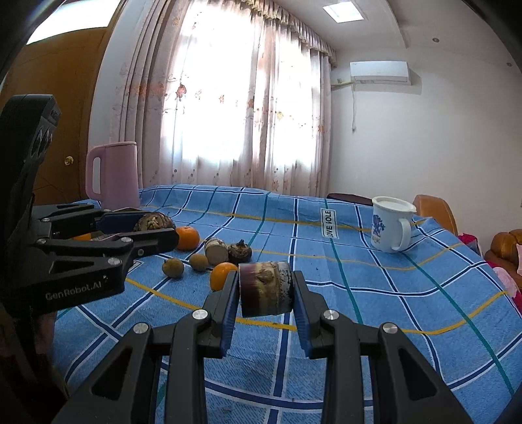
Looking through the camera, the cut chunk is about 0.103 m away.
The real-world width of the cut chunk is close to 0.029 m.
